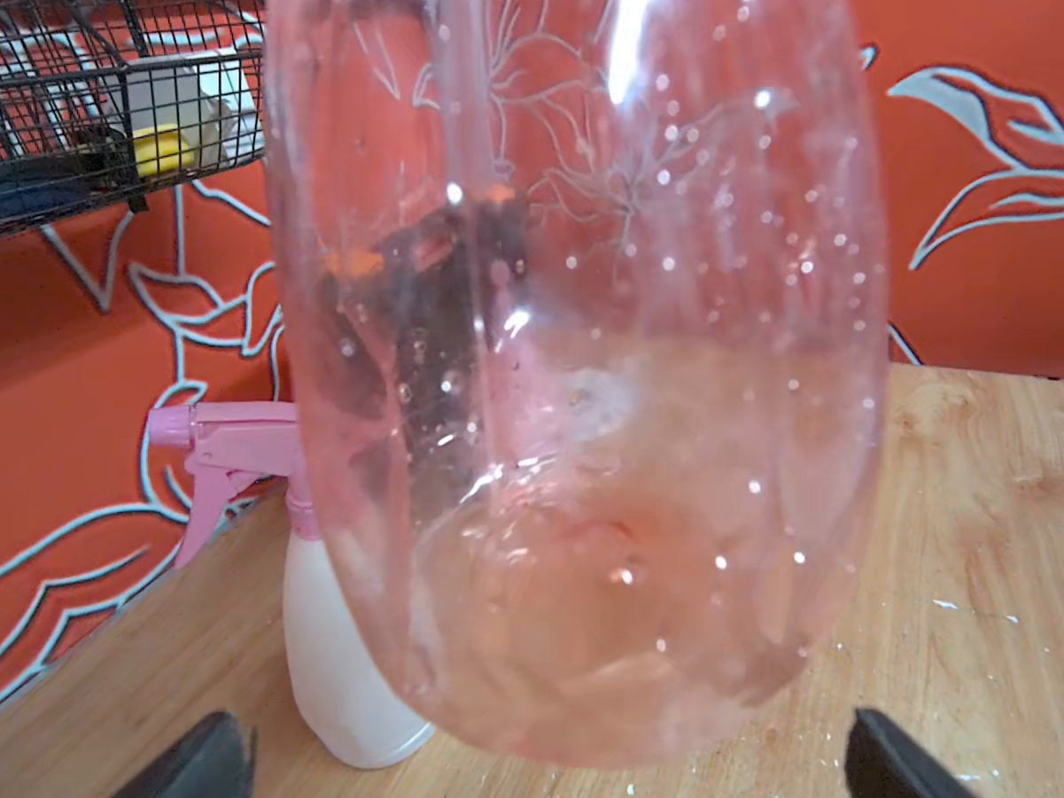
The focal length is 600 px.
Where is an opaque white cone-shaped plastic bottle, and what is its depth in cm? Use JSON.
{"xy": [364, 724], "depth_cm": 30.6}
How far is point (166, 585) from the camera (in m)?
0.449
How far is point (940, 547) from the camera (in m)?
0.396
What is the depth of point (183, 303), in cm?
48.9
